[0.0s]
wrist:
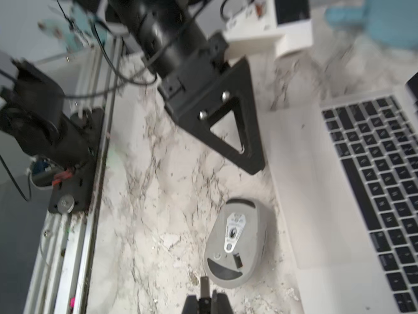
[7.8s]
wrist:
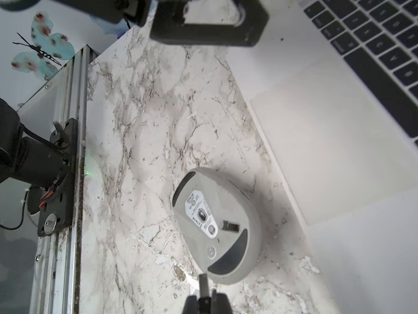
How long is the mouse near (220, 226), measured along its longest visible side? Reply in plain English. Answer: That's around 89 mm.
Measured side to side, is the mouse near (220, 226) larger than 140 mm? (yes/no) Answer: No.
